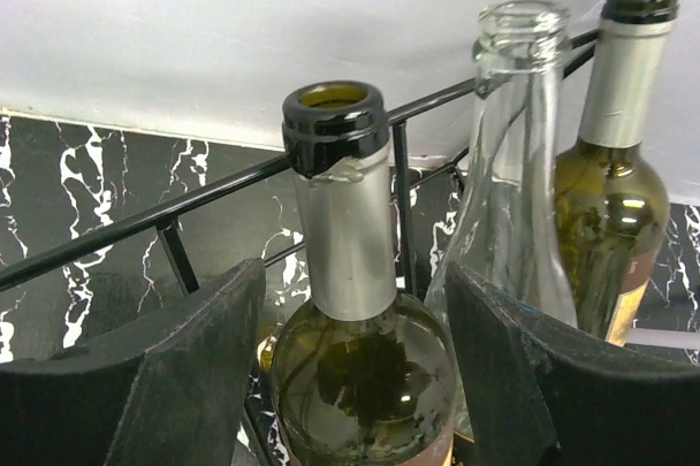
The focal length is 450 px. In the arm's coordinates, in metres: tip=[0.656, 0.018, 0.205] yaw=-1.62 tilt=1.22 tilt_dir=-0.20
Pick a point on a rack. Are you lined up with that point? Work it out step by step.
Rack: pixel (162, 218)
Where the gripper would land if lowered vertically: (354, 271)
Error right in the picture ≈ -0.060 m
Error up in the picture ≈ 0.007 m
Picture right, in the arm's axes = (cos(yaw), sin(yaw)) = (cos(-1.62), sin(-1.62)) = (-0.049, -0.999)
Picture up, in the arm's axes = (-sin(yaw), cos(yaw)) = (0.999, -0.049)
Move = error right * picture right + error up * picture up = -0.060 * (-0.049, -0.999) + 0.007 * (0.999, -0.049) = (0.010, 0.060) m
New position = tip + move = (0.656, 0.018) + (0.010, 0.060) = (0.666, 0.078) m
Distance to move = sqrt(0.010^2 + 0.060^2) = 0.061 m
Lined up (within 0.02 m)? 0.061 >= 0.02, so no
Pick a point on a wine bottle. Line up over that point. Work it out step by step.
Wine bottle: pixel (364, 374)
Where the gripper would land if lowered vertically: (354, 271)
Error right in the picture ≈ 0.007 m
Error up in the picture ≈ -0.033 m
Picture right, in the arm's axes = (cos(yaw), sin(yaw)) = (cos(-1.62), sin(-1.62)) = (-0.049, -0.999)
Picture up, in the arm's axes = (-sin(yaw), cos(yaw)) = (0.999, -0.049)
Move = error right * picture right + error up * picture up = 0.007 * (-0.049, -0.999) + (-0.033) * (0.999, -0.049) = (-0.033, -0.005) m
New position = tip + move = (0.656, 0.018) + (-0.033, -0.005) = (0.623, 0.013) m
Distance to move = sqrt((-0.033)^2 + (-0.005)^2) = 0.033 m
Already lined up (within 0.02 m)? 0.033 >= 0.02, so no
